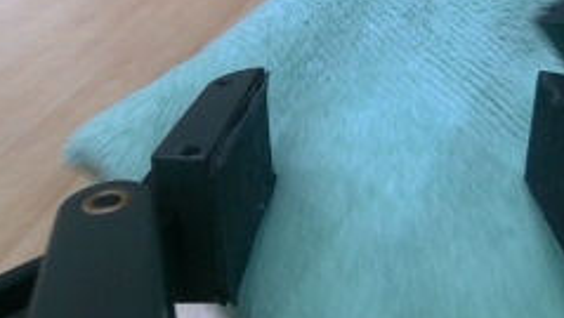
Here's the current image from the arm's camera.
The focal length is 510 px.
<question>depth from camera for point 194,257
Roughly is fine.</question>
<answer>71 mm.</answer>
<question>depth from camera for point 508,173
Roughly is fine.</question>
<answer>91 mm.</answer>
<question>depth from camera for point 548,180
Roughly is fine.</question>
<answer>80 mm.</answer>
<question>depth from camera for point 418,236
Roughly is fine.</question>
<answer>88 mm.</answer>
